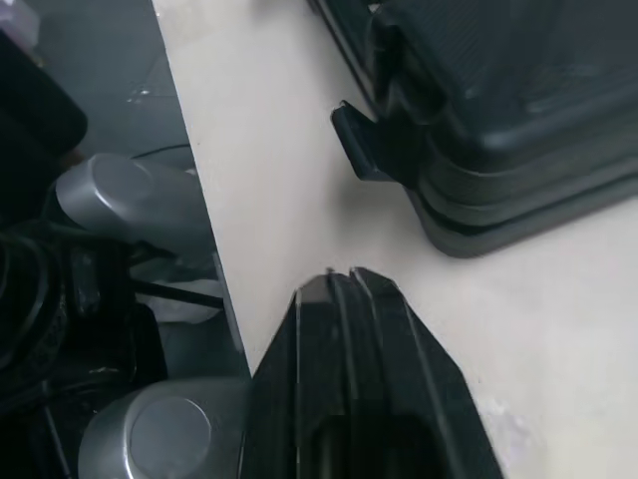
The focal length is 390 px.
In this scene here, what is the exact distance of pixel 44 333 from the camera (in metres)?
0.250

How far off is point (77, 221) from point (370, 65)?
33.2 centimetres

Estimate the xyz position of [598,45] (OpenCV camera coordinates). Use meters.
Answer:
(0.060, -0.042, 0.083)

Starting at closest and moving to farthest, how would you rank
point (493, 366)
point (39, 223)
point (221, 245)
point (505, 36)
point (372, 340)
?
point (372, 340) < point (505, 36) < point (493, 366) < point (221, 245) < point (39, 223)

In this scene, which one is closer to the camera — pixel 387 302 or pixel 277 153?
pixel 387 302

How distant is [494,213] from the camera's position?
10.4 centimetres

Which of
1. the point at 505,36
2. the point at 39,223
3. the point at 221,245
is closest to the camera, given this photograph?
the point at 505,36

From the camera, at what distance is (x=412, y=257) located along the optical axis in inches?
5.17

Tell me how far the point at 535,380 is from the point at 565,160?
0.060 metres

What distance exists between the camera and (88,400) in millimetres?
268

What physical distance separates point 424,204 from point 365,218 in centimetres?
3.1

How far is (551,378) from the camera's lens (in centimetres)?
10.6

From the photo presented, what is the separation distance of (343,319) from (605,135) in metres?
0.074

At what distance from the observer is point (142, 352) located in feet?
1.027

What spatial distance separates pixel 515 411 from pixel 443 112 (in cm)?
8.1

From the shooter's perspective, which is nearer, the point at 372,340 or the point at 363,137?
the point at 372,340

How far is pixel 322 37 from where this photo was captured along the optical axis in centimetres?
19.6

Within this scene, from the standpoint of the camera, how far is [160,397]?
268 millimetres

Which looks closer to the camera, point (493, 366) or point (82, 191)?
point (493, 366)

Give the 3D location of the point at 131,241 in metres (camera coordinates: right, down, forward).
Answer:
(-0.180, 0.001, 0.376)

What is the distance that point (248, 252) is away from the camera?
0.155 meters

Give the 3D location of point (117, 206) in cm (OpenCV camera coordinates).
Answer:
(-18.2, -3.2, 35.2)

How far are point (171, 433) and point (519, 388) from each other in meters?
0.230
